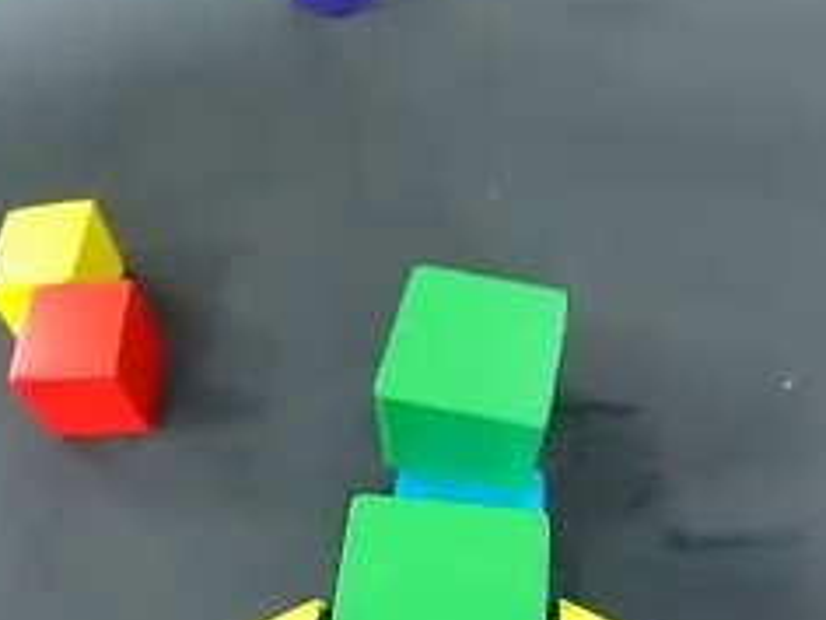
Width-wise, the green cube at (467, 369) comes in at 30 mm.
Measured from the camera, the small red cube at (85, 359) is 161 mm away.
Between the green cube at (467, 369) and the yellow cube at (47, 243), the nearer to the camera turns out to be the green cube.
